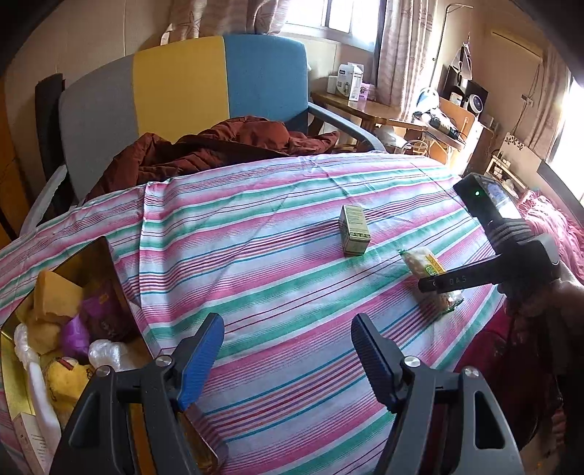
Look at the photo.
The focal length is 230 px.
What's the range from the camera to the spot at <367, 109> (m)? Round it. 0.90 m
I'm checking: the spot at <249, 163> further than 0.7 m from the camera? no
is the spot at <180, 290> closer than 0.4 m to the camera yes
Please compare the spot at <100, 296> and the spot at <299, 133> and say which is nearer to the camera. the spot at <100, 296>
